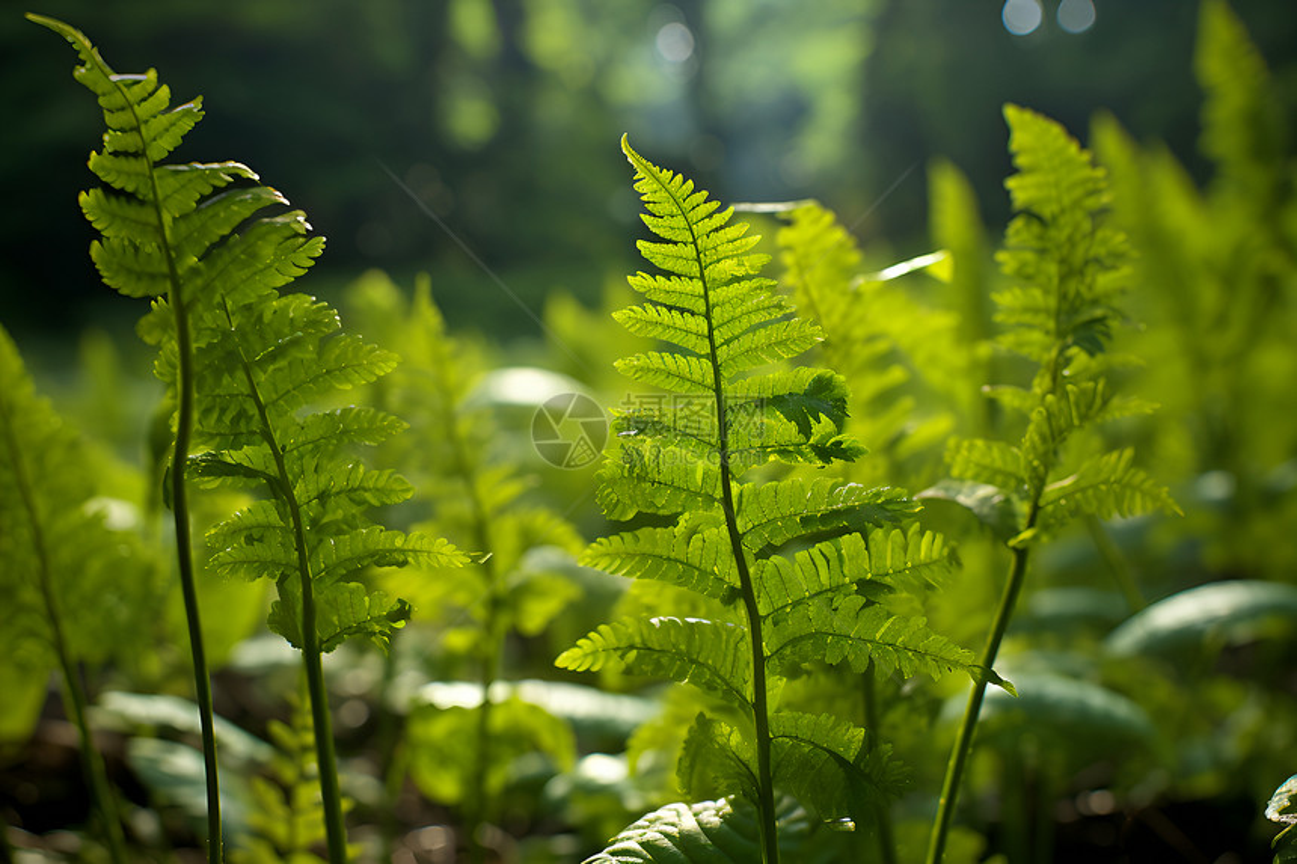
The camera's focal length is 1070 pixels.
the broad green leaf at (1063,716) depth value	60cm.
